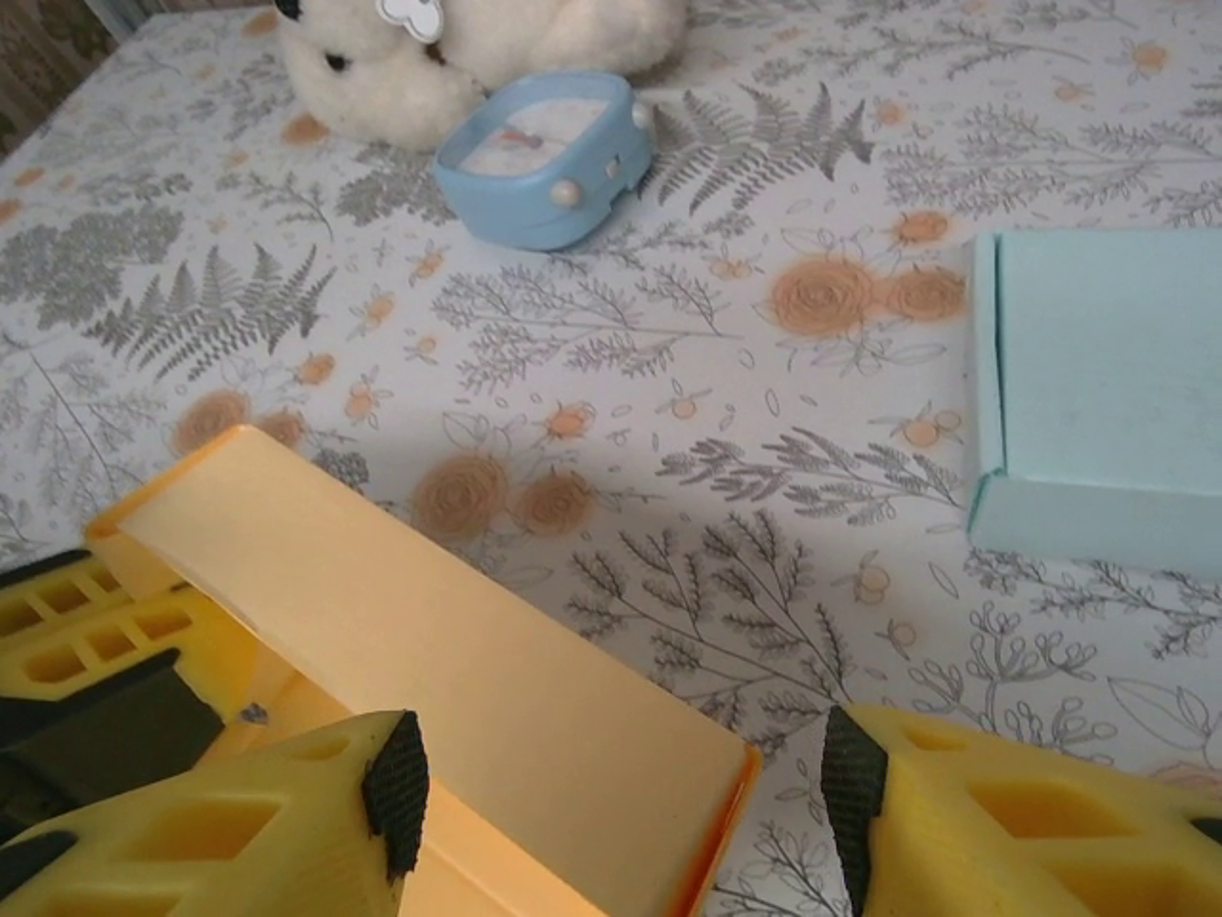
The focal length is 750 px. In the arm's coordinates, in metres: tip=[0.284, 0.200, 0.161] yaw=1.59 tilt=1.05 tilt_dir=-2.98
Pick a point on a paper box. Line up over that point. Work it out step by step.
Paper box: at (587, 797)
Going straight down, the gripper lands at: (691, 807)
Gap right in the picture ≈ -0.019 m
Gap up in the picture ≈ 0.001 m
Picture right, in the arm's axes = (cos(yaw), sin(yaw)) = (cos(1.59), sin(1.59)) = (-0.019, 1.000)
Picture up, in the arm's axes = (-sin(yaw), cos(yaw)) = (-1.000, -0.019)
Move = gap right * picture right + gap up * picture up = -0.019 * (-0.019, 1.000) + 0.001 * (-1.000, -0.019) = (-0.001, -0.019) m
New position = tip + move = (0.284, 0.200) + (-0.001, -0.019) = (0.283, 0.181) m
Length of the move = sqrt((-0.001)^2 + (-0.019)^2) = 0.019 m
Lined up to begin with (within 0.02 m)? 0.019 < 0.02, so yes
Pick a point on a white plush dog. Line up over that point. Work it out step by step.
White plush dog: at (367, 77)
Going straight down, the gripper lands at: (691, 807)
Gap right in the picture ≈ -0.155 m
Gap up in the picture ≈ 0.372 m
Picture right, in the arm's axes = (cos(yaw), sin(yaw)) = (cos(1.59), sin(1.59)) = (-0.019, 1.000)
Picture up, in the arm's axes = (-sin(yaw), cos(yaw)) = (-1.000, -0.019)
Move = gap right * picture right + gap up * picture up = -0.155 * (-0.019, 1.000) + 0.372 * (-1.000, -0.019) = (-0.369, -0.162) m
New position = tip + move = (0.284, 0.200) + (-0.369, -0.162) = (-0.085, 0.038) m
Length of the move = sqrt((-0.369)^2 + (-0.162)^2) = 0.403 m
Lined up to begin with (within 0.02 m)? 0.403 >= 0.02, so no
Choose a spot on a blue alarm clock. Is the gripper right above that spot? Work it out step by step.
Blue alarm clock: at (537, 167)
Going straight down, the gripper lands at: (691, 807)
Gap right in the picture ≈ -0.061 m
Gap up in the picture ≈ 0.284 m
Picture right, in the arm's axes = (cos(yaw), sin(yaw)) = (cos(1.59), sin(1.59)) = (-0.019, 1.000)
Picture up, in the arm's axes = (-sin(yaw), cos(yaw)) = (-1.000, -0.019)
Move = gap right * picture right + gap up * picture up = -0.061 * (-0.019, 1.000) + 0.284 * (-1.000, -0.019) = (-0.283, -0.066) m
New position = tip + move = (0.284, 0.200) + (-0.283, -0.066) = (0.001, 0.134) m
Length of the move = sqrt((-0.283)^2 + (-0.066)^2) = 0.291 m
Lined up (within 0.02 m)? 0.291 >= 0.02, so no
